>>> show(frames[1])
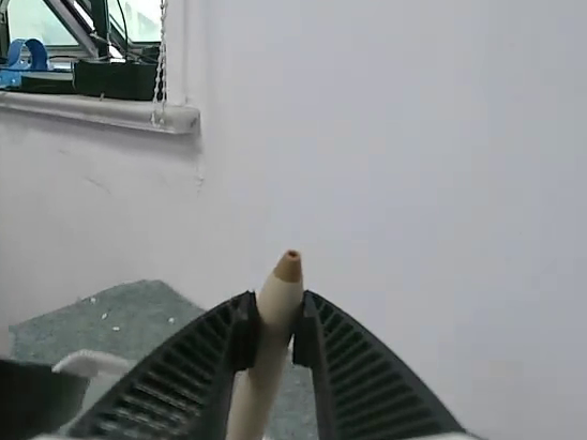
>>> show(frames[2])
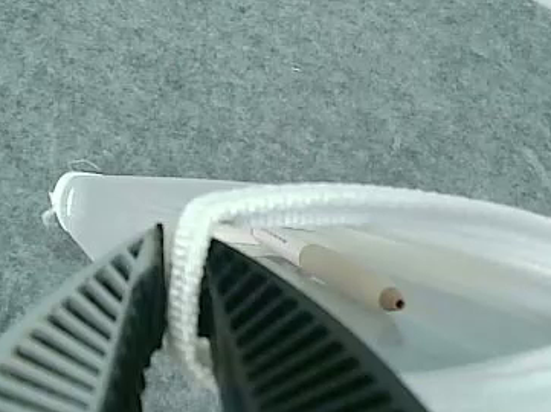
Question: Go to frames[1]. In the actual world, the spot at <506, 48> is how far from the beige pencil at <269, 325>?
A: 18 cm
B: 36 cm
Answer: B

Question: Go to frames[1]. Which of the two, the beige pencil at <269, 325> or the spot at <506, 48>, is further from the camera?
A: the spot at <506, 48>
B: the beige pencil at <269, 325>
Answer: A

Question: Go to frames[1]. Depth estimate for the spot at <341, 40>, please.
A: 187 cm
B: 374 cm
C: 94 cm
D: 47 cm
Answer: D

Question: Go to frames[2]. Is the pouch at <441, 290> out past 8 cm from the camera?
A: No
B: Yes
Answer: B

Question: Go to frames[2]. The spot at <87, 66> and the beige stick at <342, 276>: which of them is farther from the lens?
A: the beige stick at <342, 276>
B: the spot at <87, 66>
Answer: B

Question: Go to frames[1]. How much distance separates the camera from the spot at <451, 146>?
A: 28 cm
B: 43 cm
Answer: B

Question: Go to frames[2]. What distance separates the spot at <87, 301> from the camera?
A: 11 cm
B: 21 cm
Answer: A

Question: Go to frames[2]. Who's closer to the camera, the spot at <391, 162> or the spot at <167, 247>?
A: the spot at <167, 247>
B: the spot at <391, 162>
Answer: A

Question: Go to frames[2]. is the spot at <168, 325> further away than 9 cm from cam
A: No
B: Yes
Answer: B

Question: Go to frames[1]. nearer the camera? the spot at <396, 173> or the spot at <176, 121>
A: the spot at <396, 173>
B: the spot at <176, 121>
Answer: A

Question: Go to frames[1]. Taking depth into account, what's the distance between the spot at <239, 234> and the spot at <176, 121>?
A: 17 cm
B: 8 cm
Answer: A

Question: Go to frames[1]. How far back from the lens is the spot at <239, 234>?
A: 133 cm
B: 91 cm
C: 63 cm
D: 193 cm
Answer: C

